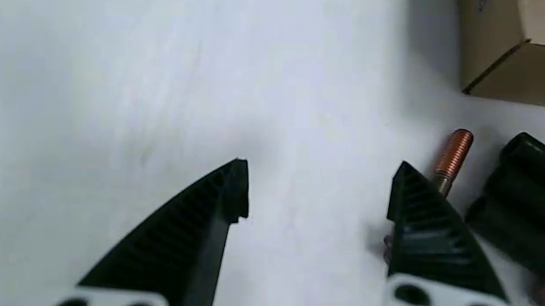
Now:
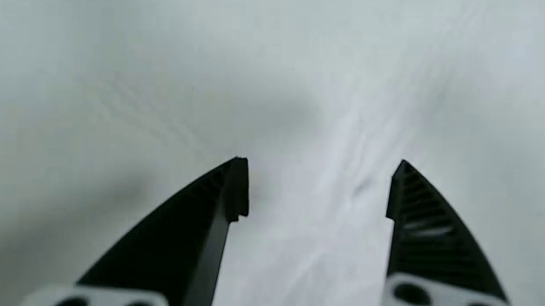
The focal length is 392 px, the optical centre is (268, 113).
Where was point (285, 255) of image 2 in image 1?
[95, 229]
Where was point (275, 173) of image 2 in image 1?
[71, 168]
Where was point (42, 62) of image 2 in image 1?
out of view
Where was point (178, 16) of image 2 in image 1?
out of view
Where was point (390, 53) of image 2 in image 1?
[149, 38]
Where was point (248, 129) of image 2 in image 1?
[39, 141]
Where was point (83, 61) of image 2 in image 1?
out of view
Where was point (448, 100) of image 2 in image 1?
[206, 57]
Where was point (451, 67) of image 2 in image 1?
[202, 32]
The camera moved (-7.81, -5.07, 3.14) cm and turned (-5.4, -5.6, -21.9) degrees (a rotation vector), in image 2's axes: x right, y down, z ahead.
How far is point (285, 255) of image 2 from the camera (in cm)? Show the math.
Same point in image 1: (95, 229)
Lens distortion: small
With the camera's turn undone = (95, 229) rotated by (5.4, 5.6, 21.9) degrees = (119, 126)
Disparity in x = 119 - 285 = -166 px
Pixels from centre = 119 - 268 = -149 px
Depth = (focal length * move right - pixels from centre * move ahead) / disparity = (392 * (-7.81) - (-149) * 3.14) / (-166) = (-3061.52 - (-467.86)) / (-166) = -2593.66 / (-166) = 15.6 cm
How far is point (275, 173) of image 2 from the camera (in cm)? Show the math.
Same point in image 1: (71, 168)
Lens distortion: small
With the camera's turn undone = (71, 168) rotated by (5.4, 5.6, 21.9) degrees = (117, 63)
Disparity in x = 117 - 275 = -158 px
Pixels from centre = 117 - 268 = -151 px
Depth = (focal length * move right - pixels from centre * move ahead) / disparity = (392 * (-7.81) - (-151) * 3.14) / (-158) = (-3061.52 - (-474.14)) / (-158) = -2587.38 / (-158) = 16.4 cm
